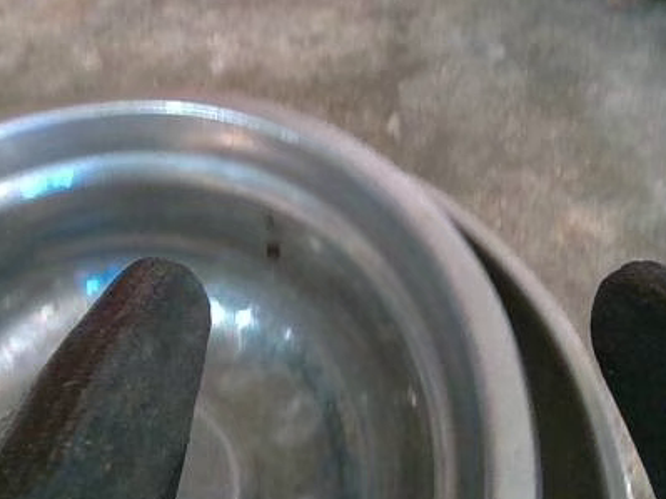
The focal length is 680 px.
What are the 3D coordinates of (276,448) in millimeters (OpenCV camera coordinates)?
(-12, 42, 147)

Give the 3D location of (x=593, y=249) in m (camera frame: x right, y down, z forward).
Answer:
(0.069, 0.000, 0.178)

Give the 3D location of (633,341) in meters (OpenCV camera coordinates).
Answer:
(0.040, 0.012, 0.090)

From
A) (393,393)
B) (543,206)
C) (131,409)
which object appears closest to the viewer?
(131,409)

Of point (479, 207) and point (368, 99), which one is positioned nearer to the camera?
point (479, 207)

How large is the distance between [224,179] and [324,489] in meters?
0.070

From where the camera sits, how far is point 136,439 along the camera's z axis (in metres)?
0.070

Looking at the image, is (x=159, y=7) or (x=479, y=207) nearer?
(x=479, y=207)

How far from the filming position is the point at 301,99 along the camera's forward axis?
227 mm

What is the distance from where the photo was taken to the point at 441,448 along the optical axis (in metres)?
0.119

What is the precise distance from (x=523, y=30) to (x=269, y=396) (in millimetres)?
160

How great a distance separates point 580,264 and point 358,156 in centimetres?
7.3

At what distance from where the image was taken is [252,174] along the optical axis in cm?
15.1

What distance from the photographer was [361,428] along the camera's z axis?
5.56 inches

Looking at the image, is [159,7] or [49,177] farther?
[159,7]

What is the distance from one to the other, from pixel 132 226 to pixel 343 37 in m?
0.120

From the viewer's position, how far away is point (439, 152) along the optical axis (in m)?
0.205

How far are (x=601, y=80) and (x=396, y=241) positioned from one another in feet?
0.405

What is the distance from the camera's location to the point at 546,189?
192mm

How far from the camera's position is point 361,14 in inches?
9.93

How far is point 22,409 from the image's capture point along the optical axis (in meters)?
0.066

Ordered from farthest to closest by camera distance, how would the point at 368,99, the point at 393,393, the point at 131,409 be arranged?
the point at 368,99
the point at 393,393
the point at 131,409

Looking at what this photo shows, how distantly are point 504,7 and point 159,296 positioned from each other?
0.202 meters
